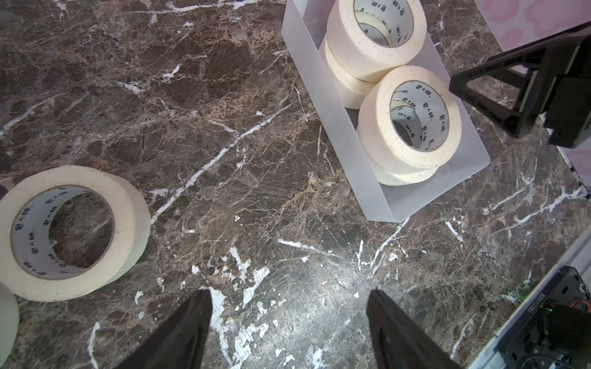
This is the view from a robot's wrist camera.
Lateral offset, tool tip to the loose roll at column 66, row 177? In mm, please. left: 208
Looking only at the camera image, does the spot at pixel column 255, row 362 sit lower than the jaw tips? yes
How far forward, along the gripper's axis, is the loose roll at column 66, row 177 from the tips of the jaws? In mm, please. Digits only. 112
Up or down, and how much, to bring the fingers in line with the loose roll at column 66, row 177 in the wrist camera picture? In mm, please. up: 5
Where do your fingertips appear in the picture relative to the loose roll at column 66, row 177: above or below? below
